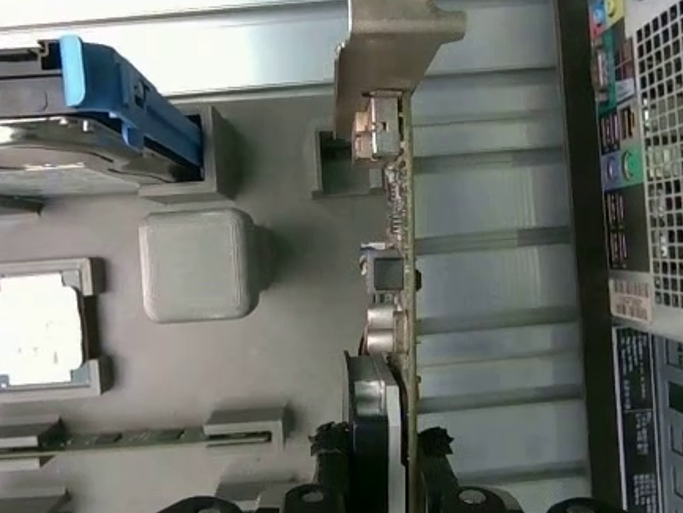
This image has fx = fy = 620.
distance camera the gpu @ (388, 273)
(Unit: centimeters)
~15.0 centimeters
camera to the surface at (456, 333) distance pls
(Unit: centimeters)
~30.8 centimeters
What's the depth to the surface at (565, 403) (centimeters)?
~30.8 centimeters
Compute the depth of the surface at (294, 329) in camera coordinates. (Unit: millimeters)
~302 millimeters
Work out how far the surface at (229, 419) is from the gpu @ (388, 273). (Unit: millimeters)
~168 millimeters
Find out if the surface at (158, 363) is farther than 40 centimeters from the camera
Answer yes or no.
no
